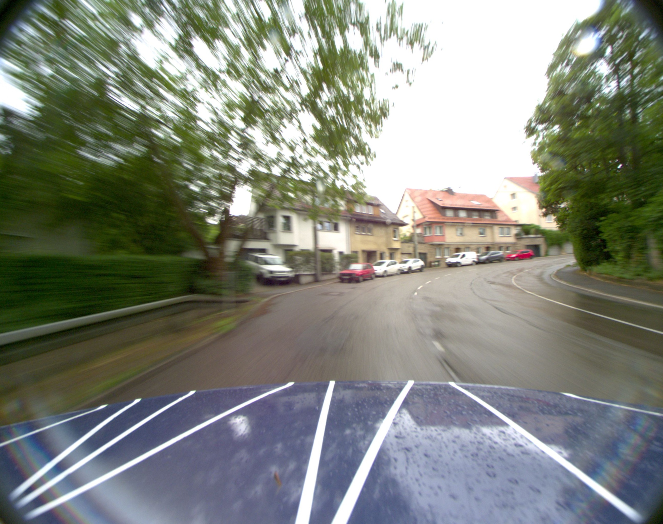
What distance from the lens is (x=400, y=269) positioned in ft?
75.8

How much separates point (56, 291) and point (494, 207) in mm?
46874

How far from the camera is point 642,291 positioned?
8.52 metres

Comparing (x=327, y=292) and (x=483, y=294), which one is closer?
(x=483, y=294)

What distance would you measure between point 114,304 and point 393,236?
26.4 meters

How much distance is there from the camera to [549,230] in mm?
36771

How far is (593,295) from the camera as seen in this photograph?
894 centimetres

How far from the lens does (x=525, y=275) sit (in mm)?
16610

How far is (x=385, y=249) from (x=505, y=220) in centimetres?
2414

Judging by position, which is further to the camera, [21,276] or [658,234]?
[658,234]

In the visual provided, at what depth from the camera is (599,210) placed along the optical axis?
1298 cm

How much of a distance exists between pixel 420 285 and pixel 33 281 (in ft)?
49.5

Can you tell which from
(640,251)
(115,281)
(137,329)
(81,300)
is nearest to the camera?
(137,329)

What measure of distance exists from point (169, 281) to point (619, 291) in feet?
54.3

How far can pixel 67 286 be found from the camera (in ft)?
16.9

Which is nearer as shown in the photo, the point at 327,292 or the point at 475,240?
the point at 327,292

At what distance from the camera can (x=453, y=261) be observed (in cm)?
3019

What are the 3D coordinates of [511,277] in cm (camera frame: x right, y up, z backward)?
(1242, -90, -1616)

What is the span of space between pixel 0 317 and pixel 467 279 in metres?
20.0

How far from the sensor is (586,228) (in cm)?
1317

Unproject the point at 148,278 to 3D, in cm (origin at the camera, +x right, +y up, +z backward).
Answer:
(-562, -41, -712)

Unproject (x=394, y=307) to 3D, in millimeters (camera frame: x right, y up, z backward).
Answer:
(2172, -1523, -8214)

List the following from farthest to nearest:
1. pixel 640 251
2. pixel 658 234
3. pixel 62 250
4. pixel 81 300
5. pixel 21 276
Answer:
pixel 62 250
pixel 640 251
pixel 658 234
pixel 81 300
pixel 21 276
